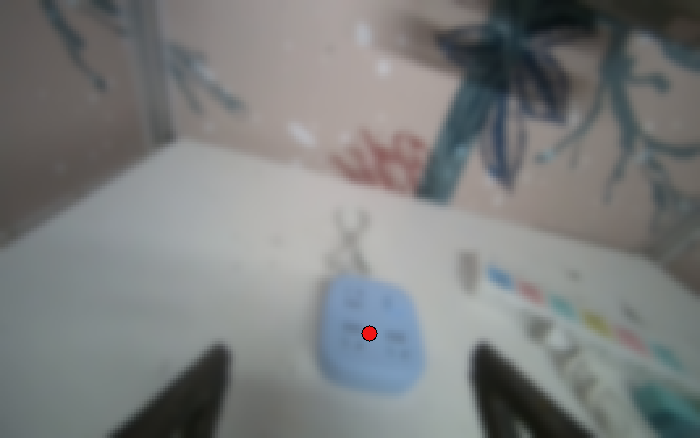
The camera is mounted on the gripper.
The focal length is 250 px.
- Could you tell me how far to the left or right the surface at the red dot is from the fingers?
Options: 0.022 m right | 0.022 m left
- 0.022 m right
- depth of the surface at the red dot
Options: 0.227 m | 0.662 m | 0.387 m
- 0.227 m
